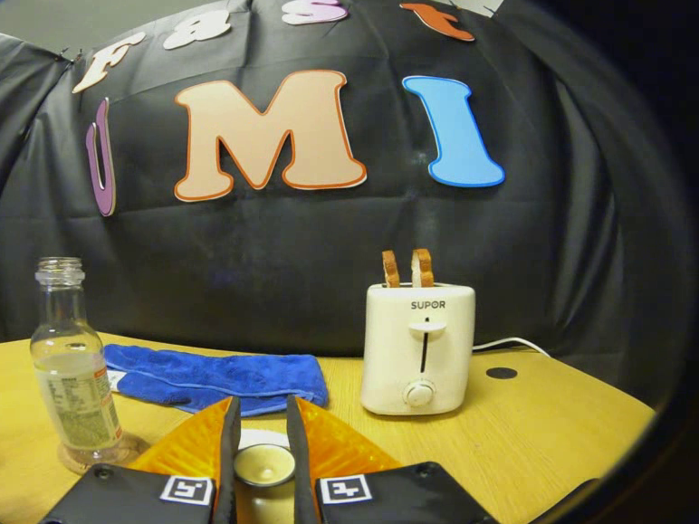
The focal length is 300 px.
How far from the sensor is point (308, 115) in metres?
0.511

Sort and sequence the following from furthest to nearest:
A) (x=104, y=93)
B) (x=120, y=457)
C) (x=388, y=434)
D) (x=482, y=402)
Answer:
(x=104, y=93) → (x=482, y=402) → (x=388, y=434) → (x=120, y=457)

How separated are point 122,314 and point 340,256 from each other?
0.548 m

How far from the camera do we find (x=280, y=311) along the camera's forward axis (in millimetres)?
541

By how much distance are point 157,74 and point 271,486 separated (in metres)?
0.925

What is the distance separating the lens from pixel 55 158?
0.473 metres

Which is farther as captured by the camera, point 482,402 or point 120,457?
point 482,402

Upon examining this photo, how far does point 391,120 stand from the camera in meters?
0.527

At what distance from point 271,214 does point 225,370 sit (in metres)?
0.325

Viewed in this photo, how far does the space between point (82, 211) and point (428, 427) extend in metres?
0.887

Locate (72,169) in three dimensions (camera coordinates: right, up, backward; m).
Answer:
(-0.730, 0.320, -0.483)

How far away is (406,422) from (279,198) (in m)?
0.464

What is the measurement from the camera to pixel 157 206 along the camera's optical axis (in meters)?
0.507

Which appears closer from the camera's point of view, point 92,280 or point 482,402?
point 482,402

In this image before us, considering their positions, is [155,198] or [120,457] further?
[155,198]

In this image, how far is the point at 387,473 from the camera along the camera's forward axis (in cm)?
6.5

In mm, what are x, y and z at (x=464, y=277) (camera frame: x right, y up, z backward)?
(224, -30, -528)

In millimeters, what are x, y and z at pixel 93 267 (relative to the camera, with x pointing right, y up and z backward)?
(-625, -8, -509)

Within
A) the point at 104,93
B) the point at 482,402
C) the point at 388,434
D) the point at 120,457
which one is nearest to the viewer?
the point at 120,457

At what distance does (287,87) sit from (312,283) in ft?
1.559

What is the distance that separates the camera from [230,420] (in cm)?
10.1

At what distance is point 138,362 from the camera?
0.338 m

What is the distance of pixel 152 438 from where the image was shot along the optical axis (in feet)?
0.631
